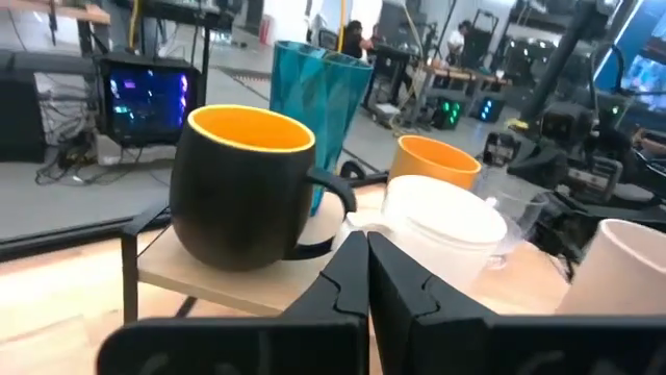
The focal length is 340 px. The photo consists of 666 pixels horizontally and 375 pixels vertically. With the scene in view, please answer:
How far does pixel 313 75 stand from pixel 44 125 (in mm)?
2700

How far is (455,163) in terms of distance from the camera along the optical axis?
324 mm

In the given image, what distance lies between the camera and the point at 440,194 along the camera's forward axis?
0.801ft

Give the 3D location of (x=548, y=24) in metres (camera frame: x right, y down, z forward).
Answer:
(2.804, -2.185, 4.379)

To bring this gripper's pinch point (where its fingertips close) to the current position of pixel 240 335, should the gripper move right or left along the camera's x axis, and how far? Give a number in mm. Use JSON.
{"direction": "left", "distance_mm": 20}

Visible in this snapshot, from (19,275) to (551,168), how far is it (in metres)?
0.66

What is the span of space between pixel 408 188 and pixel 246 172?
4.50 inches

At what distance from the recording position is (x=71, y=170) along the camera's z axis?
7.259 ft

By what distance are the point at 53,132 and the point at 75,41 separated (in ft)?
2.17

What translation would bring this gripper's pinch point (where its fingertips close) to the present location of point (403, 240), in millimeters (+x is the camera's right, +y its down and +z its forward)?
(32, 11, 99)

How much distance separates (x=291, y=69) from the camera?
0.29 metres

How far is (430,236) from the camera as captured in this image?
202mm

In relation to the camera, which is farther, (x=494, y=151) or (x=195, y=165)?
(x=494, y=151)

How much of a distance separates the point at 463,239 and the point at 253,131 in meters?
0.17

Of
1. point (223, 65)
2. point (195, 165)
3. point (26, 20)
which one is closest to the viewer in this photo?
point (195, 165)

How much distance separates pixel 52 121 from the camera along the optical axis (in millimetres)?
2209

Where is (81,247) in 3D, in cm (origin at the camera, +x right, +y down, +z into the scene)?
(-32.2, 7.2, 42.3)

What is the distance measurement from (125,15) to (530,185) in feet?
9.46

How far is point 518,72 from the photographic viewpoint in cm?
471.1

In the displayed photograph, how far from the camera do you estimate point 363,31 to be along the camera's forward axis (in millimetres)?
4208

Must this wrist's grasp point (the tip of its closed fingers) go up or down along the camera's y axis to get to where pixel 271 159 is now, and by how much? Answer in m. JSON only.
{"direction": "up", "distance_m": 0.037}

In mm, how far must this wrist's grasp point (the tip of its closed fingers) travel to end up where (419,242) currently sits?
104

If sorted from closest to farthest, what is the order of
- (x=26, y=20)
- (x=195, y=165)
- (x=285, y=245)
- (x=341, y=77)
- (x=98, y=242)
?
(x=195, y=165), (x=285, y=245), (x=341, y=77), (x=98, y=242), (x=26, y=20)

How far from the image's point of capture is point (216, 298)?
0.23 metres

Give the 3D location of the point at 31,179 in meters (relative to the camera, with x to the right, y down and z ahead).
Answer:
(-1.851, -0.067, 2.029)

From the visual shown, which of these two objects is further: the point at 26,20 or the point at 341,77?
the point at 26,20

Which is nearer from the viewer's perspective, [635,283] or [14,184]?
[635,283]
